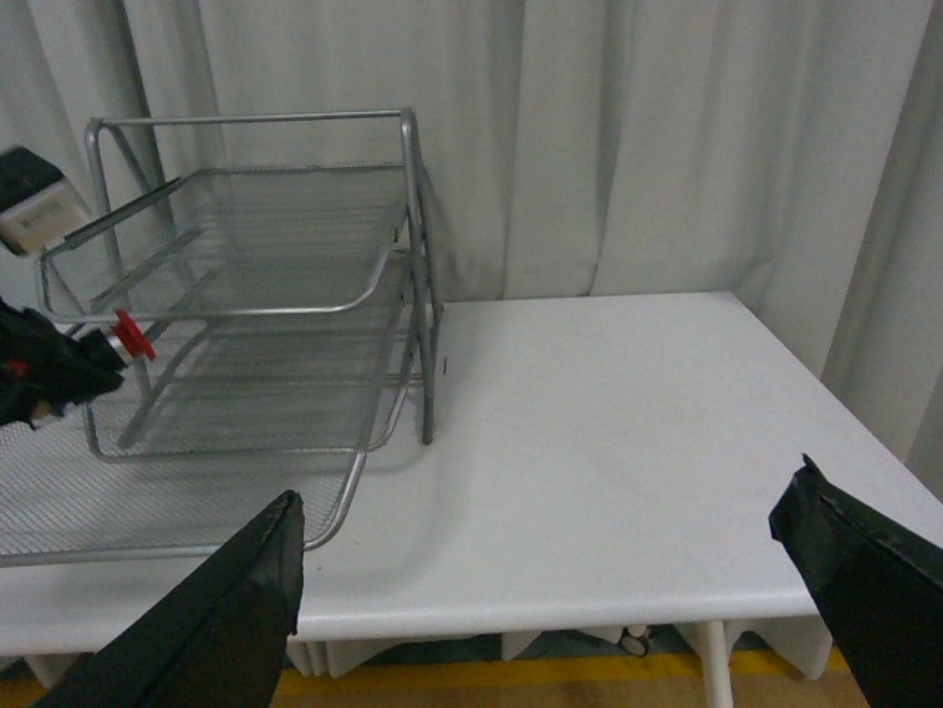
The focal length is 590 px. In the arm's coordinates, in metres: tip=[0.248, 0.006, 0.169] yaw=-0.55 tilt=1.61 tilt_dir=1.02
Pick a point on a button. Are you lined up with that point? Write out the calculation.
Button: at (136, 339)
Going straight down, the gripper lands: below the image
Gap right in the image ≈ -0.217 m
Gap up in the image ≈ 0.243 m
Image right, in the arm's axes = (cos(yaw), sin(yaw)) = (cos(-0.55), sin(-0.55)) = (0.853, -0.523)
Image up, in the arm's axes = (-sin(yaw), cos(yaw)) = (0.523, 0.853)
Move = gap right × image right + gap up × image up = -0.217 × (0.853, -0.523) + 0.243 × (0.523, 0.853) = (-0.058, 0.321) m
New position = tip + move = (0.248, 0.006) + (-0.058, 0.321) = (0.190, 0.327) m
Distance to move = √((-0.058)² + 0.321²) = 0.326 m
Lined up (within 0.02 m)? 0.326 ≥ 0.02, so no
